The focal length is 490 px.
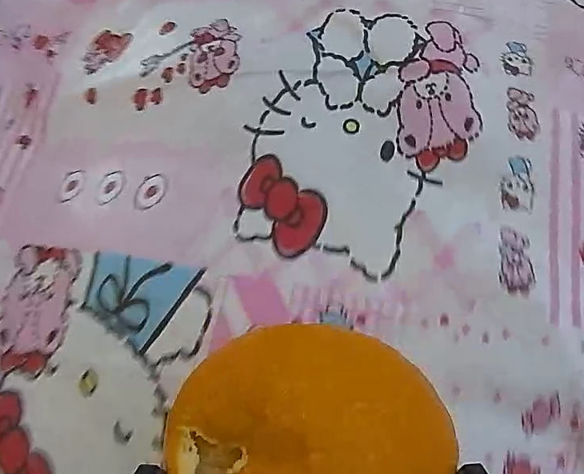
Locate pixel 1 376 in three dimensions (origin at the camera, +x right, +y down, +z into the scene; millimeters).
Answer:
(-129, 55, 183)

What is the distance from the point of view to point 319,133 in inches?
8.31

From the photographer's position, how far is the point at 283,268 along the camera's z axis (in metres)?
0.19

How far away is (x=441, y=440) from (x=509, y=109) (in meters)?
0.16

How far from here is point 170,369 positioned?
6.93 inches

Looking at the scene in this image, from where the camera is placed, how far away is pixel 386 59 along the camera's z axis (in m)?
0.22

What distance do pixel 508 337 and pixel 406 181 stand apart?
0.07 m

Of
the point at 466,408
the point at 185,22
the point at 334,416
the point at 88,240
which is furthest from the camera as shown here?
the point at 185,22

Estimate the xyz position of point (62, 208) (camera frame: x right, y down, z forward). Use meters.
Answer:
(-0.108, -0.018, 0.217)

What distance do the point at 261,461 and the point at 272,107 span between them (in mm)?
165

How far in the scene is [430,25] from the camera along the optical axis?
0.732 feet

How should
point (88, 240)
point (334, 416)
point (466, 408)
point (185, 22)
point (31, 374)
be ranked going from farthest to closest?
point (185, 22) → point (88, 240) → point (31, 374) → point (466, 408) → point (334, 416)

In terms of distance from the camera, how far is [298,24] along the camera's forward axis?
0.23m

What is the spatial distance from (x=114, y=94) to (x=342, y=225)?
0.14 m

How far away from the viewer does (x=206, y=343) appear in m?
0.18

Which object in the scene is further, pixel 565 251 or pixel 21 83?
pixel 21 83

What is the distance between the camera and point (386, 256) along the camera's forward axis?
18.4 cm

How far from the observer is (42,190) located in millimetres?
223

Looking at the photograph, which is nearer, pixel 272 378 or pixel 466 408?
pixel 272 378

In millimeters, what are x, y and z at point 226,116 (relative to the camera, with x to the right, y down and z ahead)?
(-30, -56, 220)

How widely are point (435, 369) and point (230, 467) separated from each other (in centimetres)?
9.6

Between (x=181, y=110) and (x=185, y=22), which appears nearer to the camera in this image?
(x=181, y=110)

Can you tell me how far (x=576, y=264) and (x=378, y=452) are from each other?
0.414 feet
